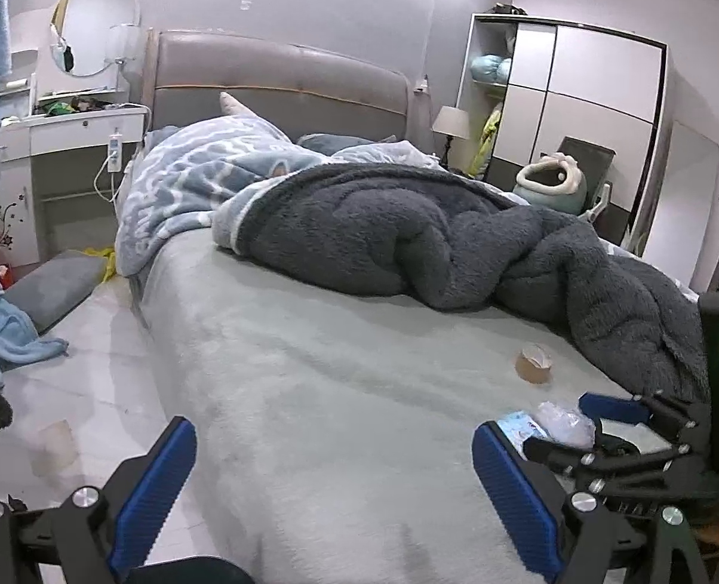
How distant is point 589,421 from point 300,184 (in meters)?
0.448

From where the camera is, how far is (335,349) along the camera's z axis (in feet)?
1.202

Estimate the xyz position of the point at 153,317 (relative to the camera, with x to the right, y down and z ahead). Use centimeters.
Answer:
(-38.8, 4.4, 61.5)

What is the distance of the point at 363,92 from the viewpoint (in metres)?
1.859

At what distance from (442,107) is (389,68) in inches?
19.53

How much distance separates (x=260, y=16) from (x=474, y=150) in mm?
1881

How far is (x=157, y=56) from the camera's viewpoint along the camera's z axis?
1.169 meters

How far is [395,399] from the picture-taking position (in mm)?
313

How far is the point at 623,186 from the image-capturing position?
1.665 meters

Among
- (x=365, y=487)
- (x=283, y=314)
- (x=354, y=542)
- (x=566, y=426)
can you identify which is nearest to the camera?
(x=354, y=542)

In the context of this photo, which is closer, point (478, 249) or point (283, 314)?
point (283, 314)

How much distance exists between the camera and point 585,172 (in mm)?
1755

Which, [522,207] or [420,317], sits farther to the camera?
[522,207]

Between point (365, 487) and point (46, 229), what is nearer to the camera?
point (365, 487)

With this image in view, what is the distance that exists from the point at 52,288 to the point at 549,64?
2945mm

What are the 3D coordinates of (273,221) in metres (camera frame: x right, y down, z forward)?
(-0.114, -0.095, 0.477)

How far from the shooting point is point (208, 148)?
0.854 meters

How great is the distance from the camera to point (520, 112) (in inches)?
85.03

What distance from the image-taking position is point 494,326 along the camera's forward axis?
1.591 feet

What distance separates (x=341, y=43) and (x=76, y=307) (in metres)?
1.897

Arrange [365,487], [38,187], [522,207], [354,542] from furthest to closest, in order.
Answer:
[38,187] > [522,207] > [365,487] > [354,542]

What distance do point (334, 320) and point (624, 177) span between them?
6.988 feet

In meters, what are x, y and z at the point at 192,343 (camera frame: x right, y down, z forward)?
(-0.201, 0.060, 0.408)
